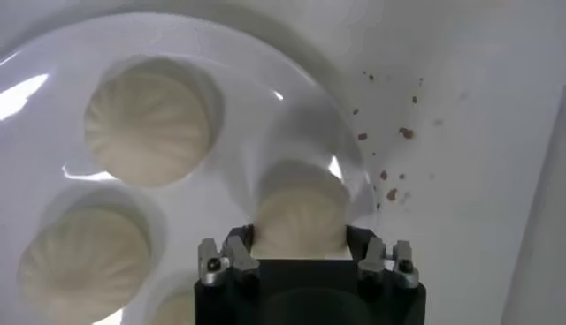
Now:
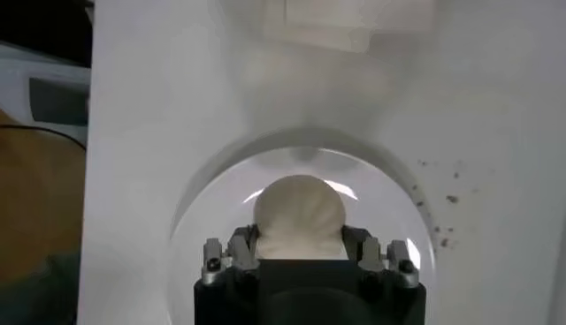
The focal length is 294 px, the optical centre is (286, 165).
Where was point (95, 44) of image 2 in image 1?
out of view
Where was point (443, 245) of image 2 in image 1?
[390, 197]
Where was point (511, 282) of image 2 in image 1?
[471, 250]
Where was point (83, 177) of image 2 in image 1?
out of view
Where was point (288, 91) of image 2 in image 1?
out of view
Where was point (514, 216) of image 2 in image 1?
[483, 163]
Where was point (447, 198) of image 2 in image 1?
[401, 131]
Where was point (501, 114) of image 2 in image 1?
[481, 17]
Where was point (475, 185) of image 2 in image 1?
[438, 117]
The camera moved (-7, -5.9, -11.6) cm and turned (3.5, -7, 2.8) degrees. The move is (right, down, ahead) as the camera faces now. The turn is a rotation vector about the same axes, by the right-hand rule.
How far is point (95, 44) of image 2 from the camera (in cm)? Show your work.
In image 1: out of view, so can't triangulate
Estimated depth: about 33.5 cm
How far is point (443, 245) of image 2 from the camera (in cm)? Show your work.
In image 1: (390, 197)
Lens distortion: small
With the camera's turn undone = (390, 197) rotated by (-3.5, 7, -2.8) degrees = (436, 211)
Disparity in y = 211 - 245 = -34 px
Pixels from centre = 211 - 165 = 46 px
Depth = (focal length * move down - pixels from centre * move ahead) / disparity = (294 * (-5.9) - 46 * (-11.6)) / (-34) = (-1734.6 - (-533.6)) / (-34) = -1201 / (-34) = 35.3 cm
